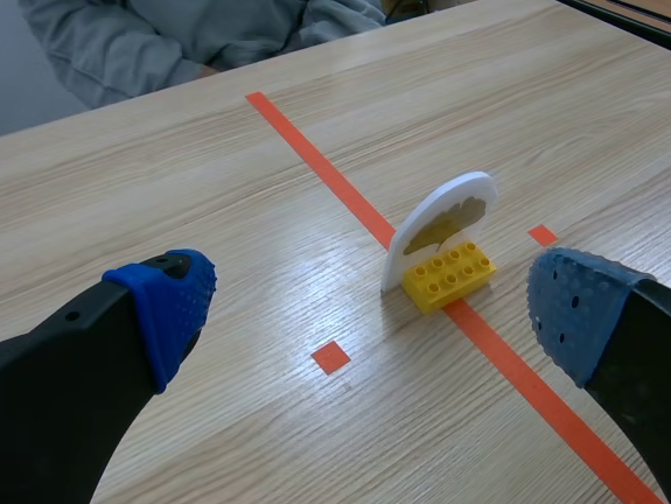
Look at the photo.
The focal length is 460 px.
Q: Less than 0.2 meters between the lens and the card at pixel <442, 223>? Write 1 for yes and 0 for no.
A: 0
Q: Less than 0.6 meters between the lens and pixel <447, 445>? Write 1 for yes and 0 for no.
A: 1
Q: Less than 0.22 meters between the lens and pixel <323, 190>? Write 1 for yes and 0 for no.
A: 0
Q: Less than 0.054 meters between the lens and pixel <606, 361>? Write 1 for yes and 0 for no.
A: 0
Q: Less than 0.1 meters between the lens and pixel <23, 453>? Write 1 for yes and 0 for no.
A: 1
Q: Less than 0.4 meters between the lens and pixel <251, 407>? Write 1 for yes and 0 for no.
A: 1
